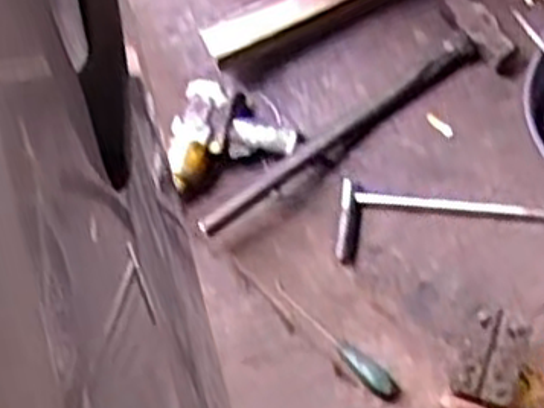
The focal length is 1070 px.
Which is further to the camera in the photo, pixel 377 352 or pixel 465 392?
pixel 377 352

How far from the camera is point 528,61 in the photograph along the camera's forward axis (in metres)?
1.561

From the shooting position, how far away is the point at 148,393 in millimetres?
1477

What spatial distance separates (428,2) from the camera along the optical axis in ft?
5.150

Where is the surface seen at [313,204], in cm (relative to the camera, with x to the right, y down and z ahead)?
(6.2, 0.1, 160.8)

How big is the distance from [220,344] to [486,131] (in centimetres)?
49.9

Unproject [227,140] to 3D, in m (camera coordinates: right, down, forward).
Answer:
(-0.064, -0.093, 1.602)

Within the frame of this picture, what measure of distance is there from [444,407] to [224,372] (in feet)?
1.036

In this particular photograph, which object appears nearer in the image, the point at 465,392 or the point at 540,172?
the point at 465,392

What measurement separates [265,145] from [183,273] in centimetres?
22.8

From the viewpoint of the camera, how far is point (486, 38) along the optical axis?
1.562 meters

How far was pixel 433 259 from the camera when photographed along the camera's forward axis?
1.591 meters

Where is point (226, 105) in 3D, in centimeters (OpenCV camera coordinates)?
(-6.5, -14.2, 157.2)

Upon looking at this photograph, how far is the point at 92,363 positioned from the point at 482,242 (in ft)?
1.926

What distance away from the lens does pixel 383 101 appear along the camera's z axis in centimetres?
160.0

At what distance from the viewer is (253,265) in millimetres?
1620

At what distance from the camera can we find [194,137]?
5.225 ft

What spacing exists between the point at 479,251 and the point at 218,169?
0.409m

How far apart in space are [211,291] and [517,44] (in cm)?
58.4

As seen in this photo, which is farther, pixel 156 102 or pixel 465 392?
pixel 156 102

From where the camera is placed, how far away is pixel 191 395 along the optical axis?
4.925 ft
